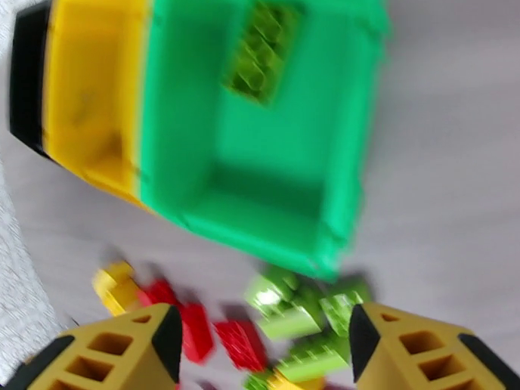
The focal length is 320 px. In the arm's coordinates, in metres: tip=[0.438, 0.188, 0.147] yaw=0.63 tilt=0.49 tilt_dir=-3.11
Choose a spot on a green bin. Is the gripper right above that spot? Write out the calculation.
Green bin: at (288, 158)
Where the gripper would land: (323, 249)
Offset right in the picture ≈ -0.045 m
Offset up in the picture ≈ 0.024 m
Picture right, in the arm's axes = (cos(yaw), sin(yaw)) = (cos(0.63), sin(0.63)) = (0.808, 0.589)
Picture up, in the arm's axes = (-sin(yaw), cos(yaw)) = (-0.589, 0.808)
Move = offset right · picture right + offset up · picture up = -0.045 · (0.808, 0.589) + 0.024 · (-0.589, 0.808) = (-0.050, -0.007) m
New position = tip + move = (0.438, 0.188) + (-0.050, -0.007) = (0.388, 0.181) m
Length of the move = √((-0.050)² + (-0.007)²) = 0.050 m
Lined up (within 0.02 m)? 0.050 ≥ 0.02, so no
